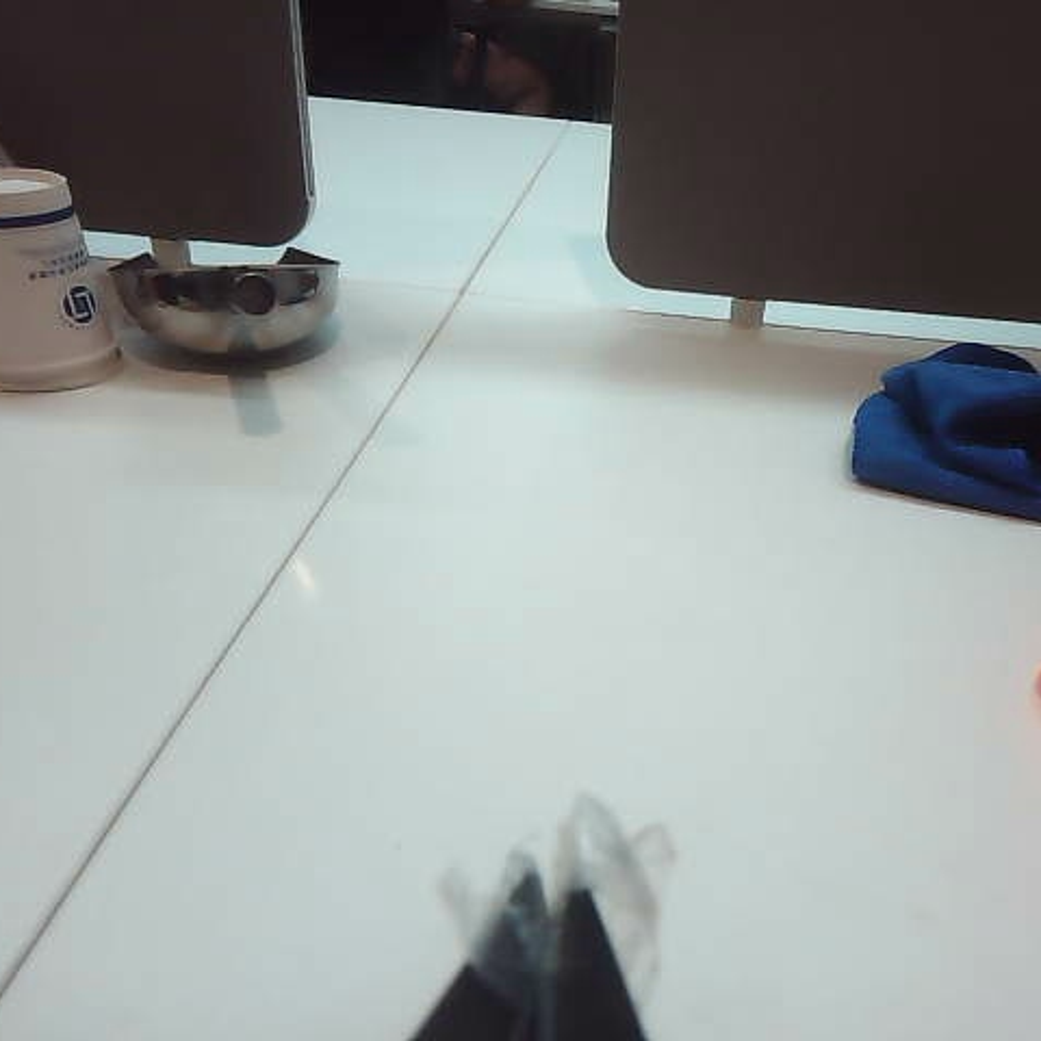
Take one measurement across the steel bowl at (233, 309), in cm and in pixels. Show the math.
Physical size ≈ 4.7 cm
Opposite edges: (224, 266), (228, 353)
Apparent size = √((228 - 224)² + (353 - 266)²) = 87 px
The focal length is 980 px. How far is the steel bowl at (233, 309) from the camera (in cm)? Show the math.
Depth = focal length × physical size / apparent size = 980 × 4.7 / 87 = 52.9 cm
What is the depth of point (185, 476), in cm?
44.8
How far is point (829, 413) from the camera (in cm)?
57.0
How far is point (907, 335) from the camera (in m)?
0.699
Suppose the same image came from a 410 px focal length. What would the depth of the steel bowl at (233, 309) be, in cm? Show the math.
Depth = focal length × physical size / apparent size = 410 × 4.7 / 87 = 22.1 cm
